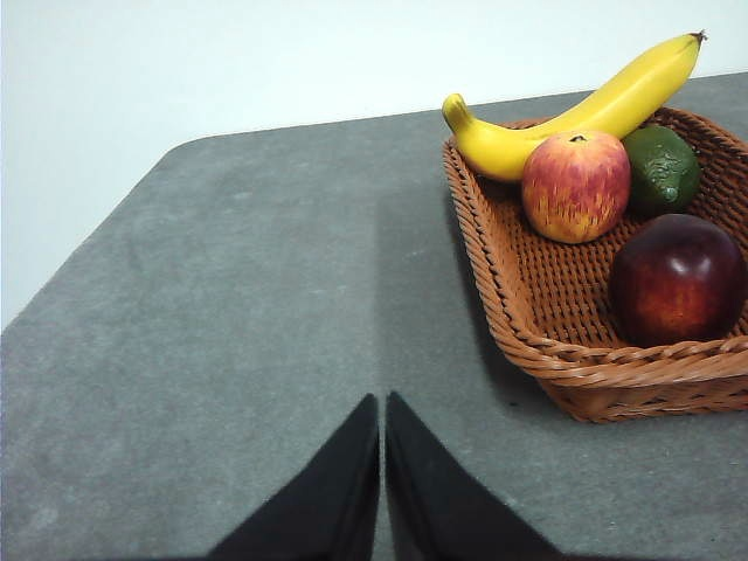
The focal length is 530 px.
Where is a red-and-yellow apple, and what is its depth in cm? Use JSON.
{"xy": [575, 185], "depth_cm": 33.3}
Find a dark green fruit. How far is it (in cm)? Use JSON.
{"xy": [662, 167], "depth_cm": 35.1}
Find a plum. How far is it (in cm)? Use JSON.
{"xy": [678, 281], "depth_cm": 24.6}
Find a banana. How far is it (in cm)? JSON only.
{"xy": [573, 111], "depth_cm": 39.8}
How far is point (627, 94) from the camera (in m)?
0.380
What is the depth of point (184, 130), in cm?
70.2
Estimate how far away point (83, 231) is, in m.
0.773
